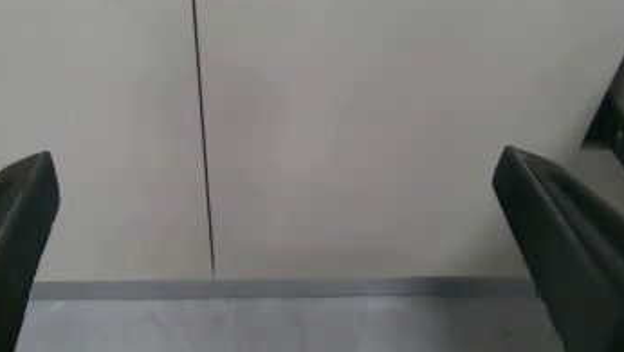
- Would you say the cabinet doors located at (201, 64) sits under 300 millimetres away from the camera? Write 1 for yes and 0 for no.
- 0
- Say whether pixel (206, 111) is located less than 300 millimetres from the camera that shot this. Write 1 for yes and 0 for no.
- 0
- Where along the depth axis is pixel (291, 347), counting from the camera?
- 828 millimetres
